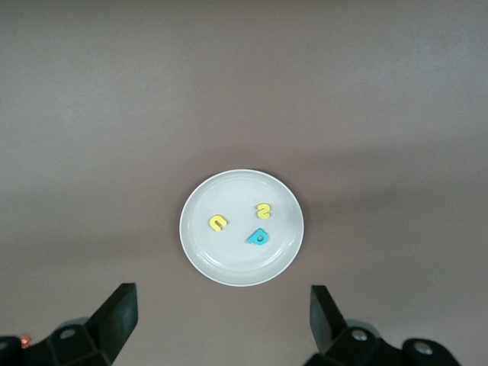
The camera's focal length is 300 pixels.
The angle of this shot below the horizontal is 78 degrees.
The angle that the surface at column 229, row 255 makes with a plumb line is 87 degrees.
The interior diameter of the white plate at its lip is 18.9 cm.
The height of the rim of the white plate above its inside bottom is 1.7 cm.
